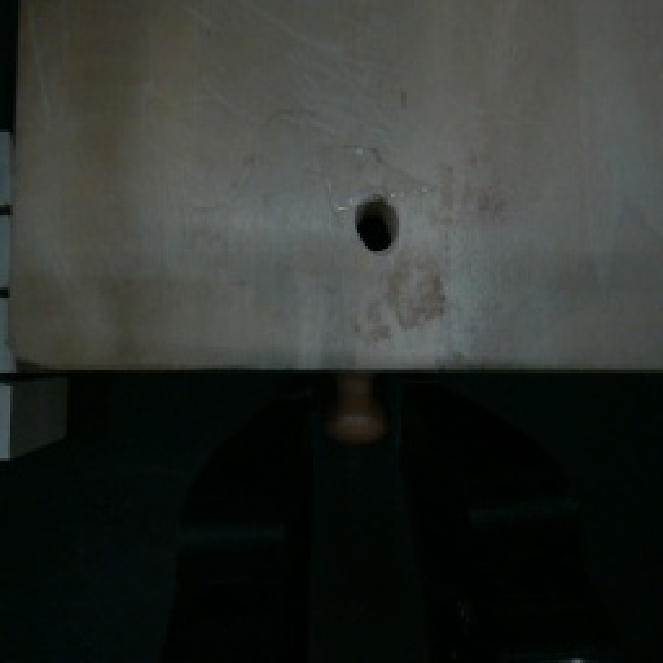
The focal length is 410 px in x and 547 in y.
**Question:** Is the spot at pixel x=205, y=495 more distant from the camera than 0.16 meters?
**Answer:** no

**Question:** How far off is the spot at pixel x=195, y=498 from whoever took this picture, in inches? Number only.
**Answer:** 2.9

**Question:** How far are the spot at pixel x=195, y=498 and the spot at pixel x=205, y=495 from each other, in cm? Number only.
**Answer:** 0.2

